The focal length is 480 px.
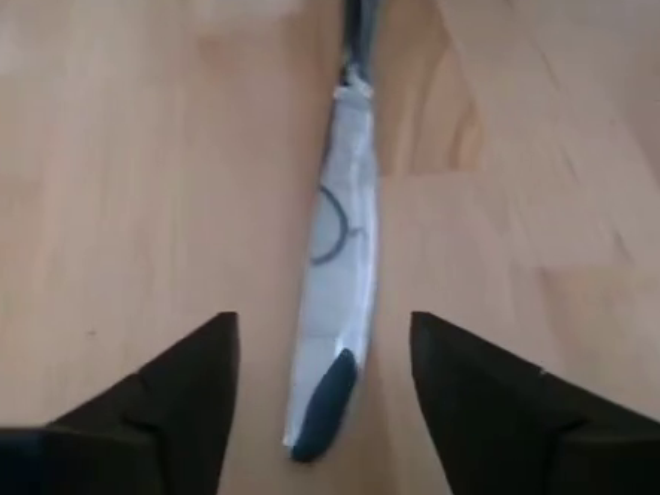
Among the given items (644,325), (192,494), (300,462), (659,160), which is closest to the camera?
(192,494)

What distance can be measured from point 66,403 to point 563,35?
8.13 inches

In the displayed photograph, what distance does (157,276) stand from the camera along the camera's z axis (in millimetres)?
132

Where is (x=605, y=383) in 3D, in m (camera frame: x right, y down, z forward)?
(0.068, 0.034, 0.126)

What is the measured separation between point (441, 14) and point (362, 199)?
0.308 feet

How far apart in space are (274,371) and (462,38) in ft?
0.462

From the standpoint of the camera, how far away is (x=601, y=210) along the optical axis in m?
0.151

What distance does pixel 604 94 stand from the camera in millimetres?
174

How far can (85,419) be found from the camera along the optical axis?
0.192 ft

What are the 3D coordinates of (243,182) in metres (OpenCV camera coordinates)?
(-0.027, -0.020, 0.149)

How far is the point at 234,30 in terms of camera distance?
0.182m

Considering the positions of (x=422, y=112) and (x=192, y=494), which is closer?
(x=192, y=494)

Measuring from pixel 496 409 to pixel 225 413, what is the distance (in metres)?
0.047

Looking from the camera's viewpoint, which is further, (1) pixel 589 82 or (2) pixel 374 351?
(1) pixel 589 82

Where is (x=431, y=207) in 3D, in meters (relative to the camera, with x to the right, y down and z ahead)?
(0.030, -0.012, 0.148)

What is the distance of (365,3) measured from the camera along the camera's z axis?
0.189m

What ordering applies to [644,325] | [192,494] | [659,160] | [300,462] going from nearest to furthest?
[192,494] → [300,462] → [644,325] → [659,160]

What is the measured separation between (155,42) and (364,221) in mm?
109

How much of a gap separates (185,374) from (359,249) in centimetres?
7.4

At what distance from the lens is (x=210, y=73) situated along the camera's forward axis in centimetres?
17.0

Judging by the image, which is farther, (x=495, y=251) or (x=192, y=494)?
(x=495, y=251)

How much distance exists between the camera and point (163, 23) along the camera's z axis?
182mm

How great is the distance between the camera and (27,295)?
0.126 m
